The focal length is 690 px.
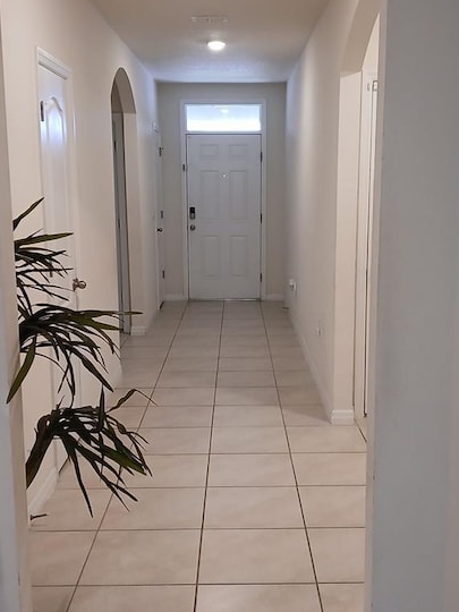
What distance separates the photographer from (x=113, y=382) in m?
4.81

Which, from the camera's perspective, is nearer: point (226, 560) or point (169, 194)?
point (226, 560)

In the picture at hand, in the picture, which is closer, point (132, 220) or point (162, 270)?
point (132, 220)

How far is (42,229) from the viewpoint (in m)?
3.08

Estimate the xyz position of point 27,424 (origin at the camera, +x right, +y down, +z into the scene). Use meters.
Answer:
(-0.85, 0.50, 2.92)

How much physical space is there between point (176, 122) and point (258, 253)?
1.73 metres

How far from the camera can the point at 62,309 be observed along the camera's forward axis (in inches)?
80.5

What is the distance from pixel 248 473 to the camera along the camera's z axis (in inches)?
134

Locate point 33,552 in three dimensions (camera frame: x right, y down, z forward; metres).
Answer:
(-0.77, 0.97, 2.72)

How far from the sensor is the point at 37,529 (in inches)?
114

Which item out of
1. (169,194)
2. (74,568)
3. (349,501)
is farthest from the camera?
(169,194)

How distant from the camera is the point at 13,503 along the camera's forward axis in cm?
192

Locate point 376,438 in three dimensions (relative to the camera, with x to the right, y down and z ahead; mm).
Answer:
(403, 361, 1880)

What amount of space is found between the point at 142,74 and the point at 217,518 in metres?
4.60

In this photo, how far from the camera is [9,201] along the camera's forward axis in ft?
6.24

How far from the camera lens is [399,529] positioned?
1.92m

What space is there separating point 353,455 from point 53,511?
4.97 ft

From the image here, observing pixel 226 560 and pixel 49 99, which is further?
pixel 49 99

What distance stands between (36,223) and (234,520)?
1.52m

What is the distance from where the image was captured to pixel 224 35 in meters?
5.05

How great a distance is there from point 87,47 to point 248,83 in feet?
12.4

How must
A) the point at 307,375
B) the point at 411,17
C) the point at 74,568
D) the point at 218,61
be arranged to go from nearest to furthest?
the point at 411,17 → the point at 74,568 → the point at 307,375 → the point at 218,61

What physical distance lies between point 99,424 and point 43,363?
4.20 ft
